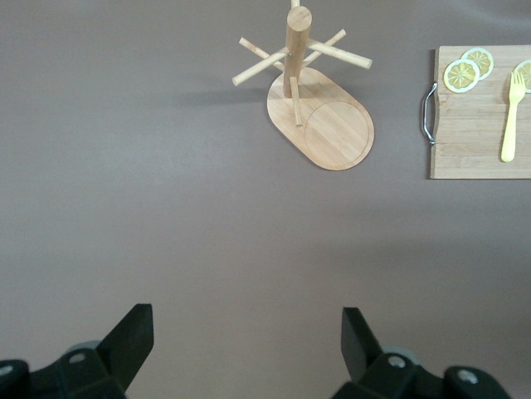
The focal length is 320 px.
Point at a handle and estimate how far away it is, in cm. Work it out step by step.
Position in the image: (509, 137)
Opposite edges: (507, 161), (510, 104)
Apparent size = sqrt((510 - 507)^2 + (161 - 104)^2) = 57 px
Actual size ≈ 10.3 cm
Distance = focal length * actual size / apparent size = 320 * 10.3 / 57 = 57.8 cm
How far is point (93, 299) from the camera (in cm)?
64.7
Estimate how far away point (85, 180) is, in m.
0.63
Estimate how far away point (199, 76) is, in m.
0.60
